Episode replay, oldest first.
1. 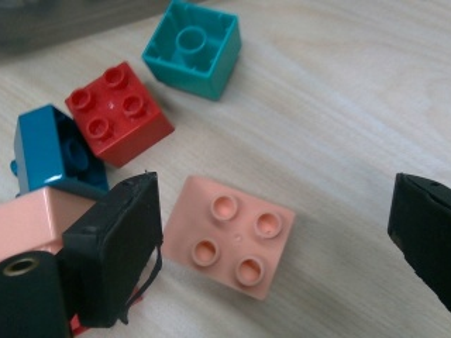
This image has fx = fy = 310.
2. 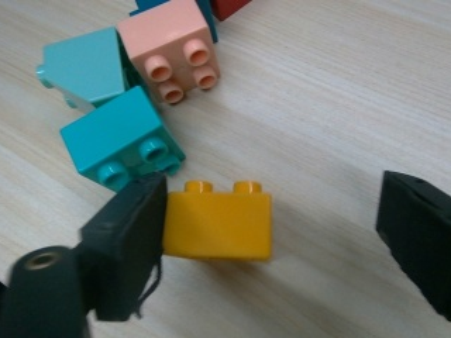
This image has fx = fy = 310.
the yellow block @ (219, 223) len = 3.1cm
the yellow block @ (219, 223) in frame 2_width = 1.9cm
